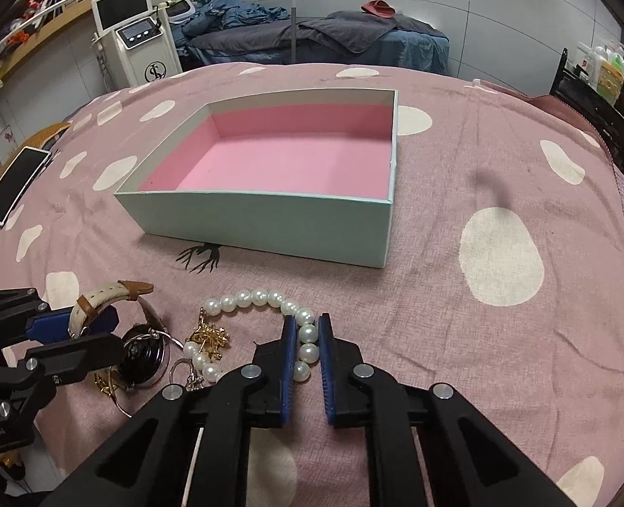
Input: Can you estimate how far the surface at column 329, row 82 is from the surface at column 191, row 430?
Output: 40.3 cm
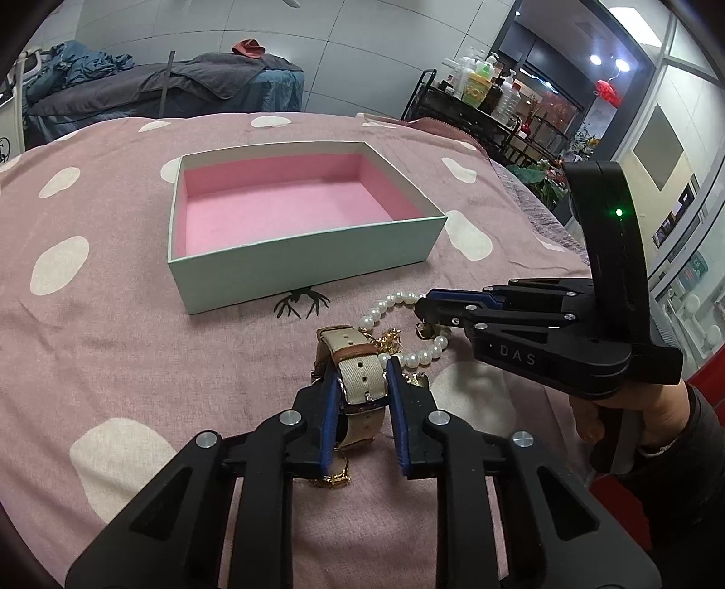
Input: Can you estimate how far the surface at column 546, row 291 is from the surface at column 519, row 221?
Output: 26.4 cm
